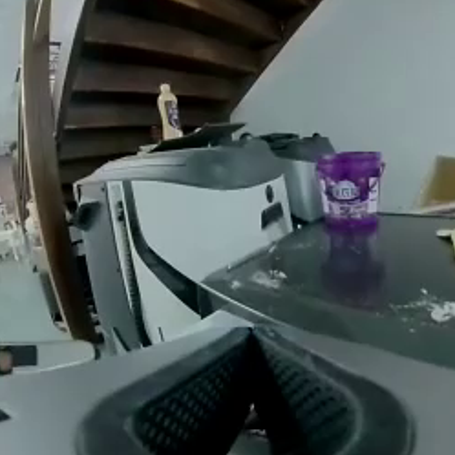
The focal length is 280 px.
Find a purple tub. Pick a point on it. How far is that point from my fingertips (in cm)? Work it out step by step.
Where the fingertips would meet: pixel (233, 322), depth ≈ 10.7 cm
Purple tub: pixel (348, 178), depth ≈ 61.0 cm
Ahead = object depth − fingertip depth = 61.0 − 10.7 = 50.3 cm
Right of the fingertips ≈ 22.9 cm
Down from the fingertips ≈ -8.6 cm
Distance = √(ahead² + right² + down²) = √(50.3² + 22.9² + (-8.6)²) = 55.9 cm
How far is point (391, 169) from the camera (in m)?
1.485
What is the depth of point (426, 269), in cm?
37.1
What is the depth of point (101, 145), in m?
1.640
